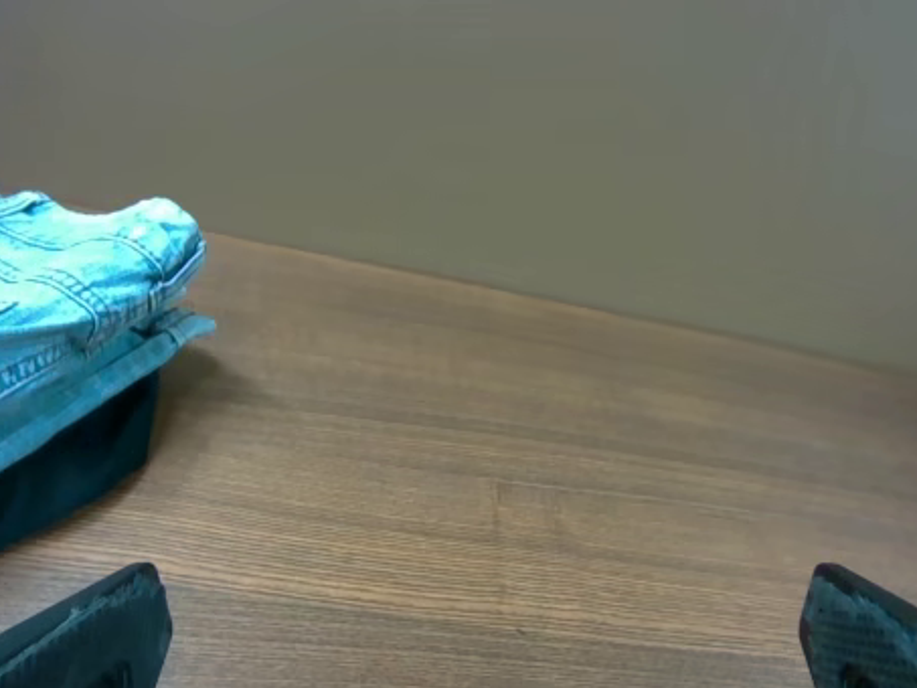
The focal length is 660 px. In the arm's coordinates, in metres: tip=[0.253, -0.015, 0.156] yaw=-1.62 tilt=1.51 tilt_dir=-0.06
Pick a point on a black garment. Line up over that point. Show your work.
Black garment: pixel (88, 458)
Where the gripper would land: below the picture
Gap right in the picture ≈ -0.155 m
Gap up in the picture ≈ 0.176 m
Picture right, in the arm's axes = (cos(yaw), sin(yaw)) = (cos(-1.62), sin(-1.62)) = (-0.049, -0.999)
Picture up, in the arm's axes = (-sin(yaw), cos(yaw)) = (0.999, -0.049)
Move = gap right * picture right + gap up * picture up = -0.155 * (-0.049, -0.999) + 0.176 * (0.999, -0.049) = (0.183, 0.146) m
New position = tip + move = (0.253, -0.015) + (0.183, 0.146) = (0.436, 0.131) m
Distance to move = sqrt(0.183^2 + 0.146^2) = 0.234 m
Lined up before moving (within 0.02 m)? 0.234 >= 0.02, so no
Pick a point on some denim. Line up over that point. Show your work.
Denim: pixel (11, 294)
Where the gripper would land: below the picture
Gap right in the picture ≈ -0.201 m
Gap up in the picture ≈ 0.207 m
Picture right, in the arm's axes = (cos(yaw), sin(yaw)) = (cos(-1.62), sin(-1.62)) = (-0.049, -0.999)
Picture up, in the arm's axes = (-sin(yaw), cos(yaw)) = (0.999, -0.049)
Move = gap right * picture right + gap up * picture up = -0.201 * (-0.049, -0.999) + 0.207 * (0.999, -0.049) = (0.217, 0.191) m
New position = tip + move = (0.253, -0.015) + (0.217, 0.191) = (0.470, 0.176) m
Distance to move = sqrt(0.217^2 + 0.191^2) = 0.289 m
Lined up before moving (within 0.02 m)? 0.289 >= 0.02, so no
